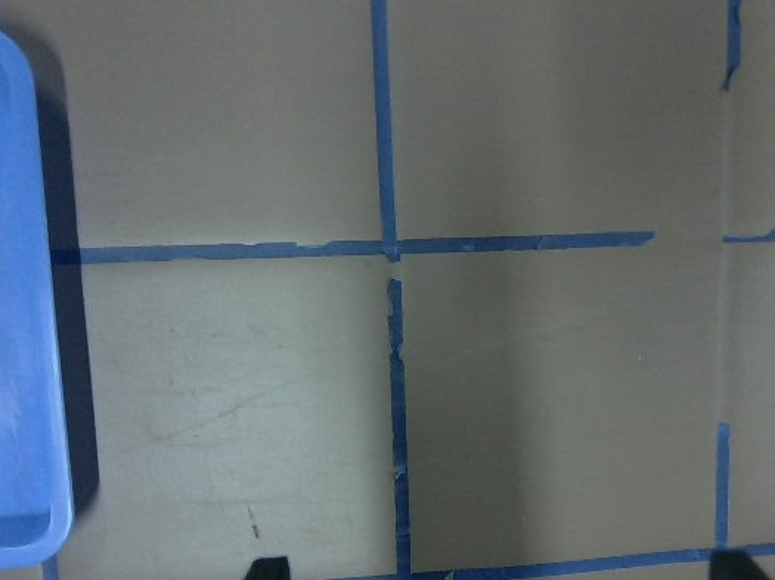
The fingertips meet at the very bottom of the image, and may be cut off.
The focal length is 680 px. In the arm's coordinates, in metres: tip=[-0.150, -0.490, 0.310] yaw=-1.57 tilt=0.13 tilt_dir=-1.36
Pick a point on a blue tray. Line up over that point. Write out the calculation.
Blue tray: pixel (18, 496)
Where the gripper would land: (404, 368)
Error right in the picture ≈ -0.258 m
Error up in the picture ≈ -0.078 m
Picture right, in the arm's axes = (cos(yaw), sin(yaw)) = (cos(-1.57), sin(-1.57)) = (0.001, -1.000)
Picture up, in the arm's axes = (-sin(yaw), cos(yaw)) = (1.000, 0.001)
Move = error right · picture right + error up · picture up = -0.258 · (0.001, -1.000) + (-0.078) · (1.000, 0.001) = (-0.078, 0.258) m
New position = tip + move = (-0.150, -0.490) + (-0.078, 0.258) = (-0.228, -0.232) m
Length of the move = √((-0.078)² + 0.258²) = 0.270 m
Lined up already (within 0.02 m)? 0.270 ≥ 0.02, so no
